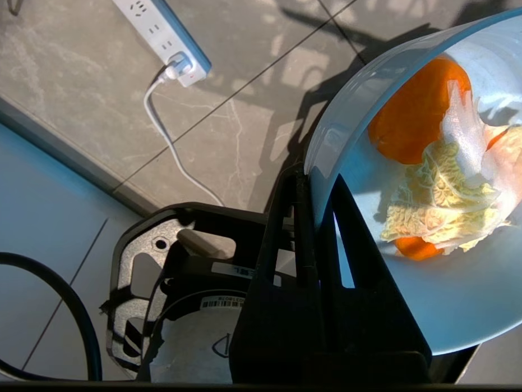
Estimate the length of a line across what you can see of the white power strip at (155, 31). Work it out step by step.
True size ≈ 6.2 cm
Edge pixels: (145, 40), (175, 15)
Size in pixels = √((175 - 145)² + (40 - 15)²) = 39 px
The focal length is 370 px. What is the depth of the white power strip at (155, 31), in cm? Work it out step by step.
Depth = focal length · true size / size in pixels = 370 · 6.2 / 39 = 58.8 cm
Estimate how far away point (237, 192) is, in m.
0.851
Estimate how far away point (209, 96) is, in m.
0.680
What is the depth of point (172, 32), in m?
0.572
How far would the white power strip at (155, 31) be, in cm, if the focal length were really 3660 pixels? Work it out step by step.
Depth = focal length · true size / size in pixels = 3660 · 6.2 / 39 = 581.8 cm
